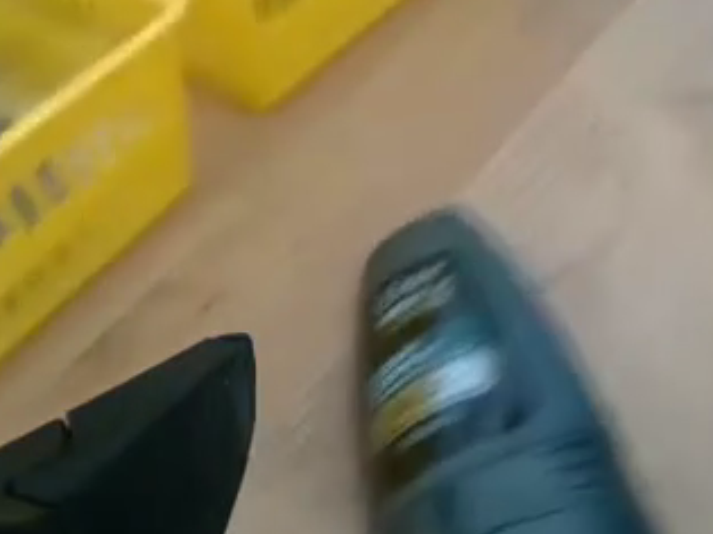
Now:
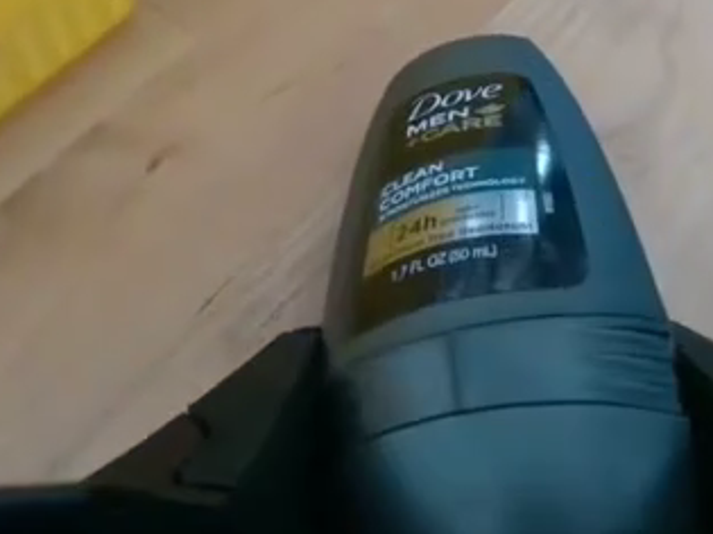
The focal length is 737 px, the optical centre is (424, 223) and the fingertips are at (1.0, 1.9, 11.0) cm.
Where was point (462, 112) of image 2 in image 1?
[423, 293]
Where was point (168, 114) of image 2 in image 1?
[216, 268]
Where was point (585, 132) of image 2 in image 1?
[515, 295]
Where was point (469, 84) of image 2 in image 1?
[427, 265]
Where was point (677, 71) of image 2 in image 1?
[629, 212]
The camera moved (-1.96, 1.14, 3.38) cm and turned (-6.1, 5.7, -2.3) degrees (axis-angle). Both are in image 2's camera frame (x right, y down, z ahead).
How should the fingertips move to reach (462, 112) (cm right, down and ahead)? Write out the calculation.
In image 1: (423, 293)
Lens distortion: small
Corrected for the turn = (423, 293) rotated by (6.1, -5.7, 2.3) degrees = (348, 213)
Disparity in x = 348 - 462 = -114 px
Pixels from centre = 348 - 424 = -76 px
Depth = (focal length * move right - pixels from centre * move ahead) / disparity = (737 * (-1.96) - (-76) * 3.38) / (-114) = (-1444.52 - (-256.88)) / (-114) = -1187.64 / (-114) = 10.4 cm
Right of the camera = (x - centre x) * depth / focal length = (462 - 424) * 10.4 / 737 = 0.5 cm
Down from the camera = (y - centre y) * depth / focal length = (112 - 223) * 10.4 / 737 = -1.6 cm
From the fingertips = (right, down, depth) - fingertips = (0.5, -1.6, 10.4) - (1.0, 1.9, 11.0) = (-0.5, -3.5, -0.6) cm
Between the fingers? no
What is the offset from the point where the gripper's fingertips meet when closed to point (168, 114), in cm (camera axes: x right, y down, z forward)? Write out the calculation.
In image 1: (216, 268)
Lens distortion: small
Corrected for the turn = (216, 268) rotated by (6.1, -5.7, 2.3) degrees = (134, 179)
Disparity in y = 179 - 114 = 65 px
Pixels from centre = 179 - 223 = -44 px
Depth = (focal length * move down - pixels from centre * move ahead) / disparity = (737 * 1.14 - (-44) * 3.38) / 65 = (840.18 - (-148.72)) / 65 = 988.9 / 65 = 15.2 cm
Right of the camera = (x - centre x) * depth / focal length = (168 - 424) * 15.2 / 737 = -5.3 cm
Down from the camera = (y - centre y) * depth / focal length = (114 - 223) * 15.2 / 737 = -2.2 cm
From the fingertips = (right, down, depth) - fingertips = (-5.3, -2.2, 15.2) - (1.0, 1.9, 11.0) = (-6.3, -4.1, 4.2) cm
Between the fingers? no
